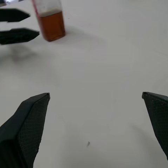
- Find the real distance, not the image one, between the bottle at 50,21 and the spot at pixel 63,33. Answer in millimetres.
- It's about 46 mm.
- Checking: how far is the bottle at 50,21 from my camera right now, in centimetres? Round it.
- Around 31 cm.
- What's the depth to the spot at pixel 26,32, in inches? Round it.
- Around 10 in.
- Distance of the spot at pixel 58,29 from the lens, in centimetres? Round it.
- About 34 cm from the camera.
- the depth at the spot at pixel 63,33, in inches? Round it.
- I'd estimate 14 in.
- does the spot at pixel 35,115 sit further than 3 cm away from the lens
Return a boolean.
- True
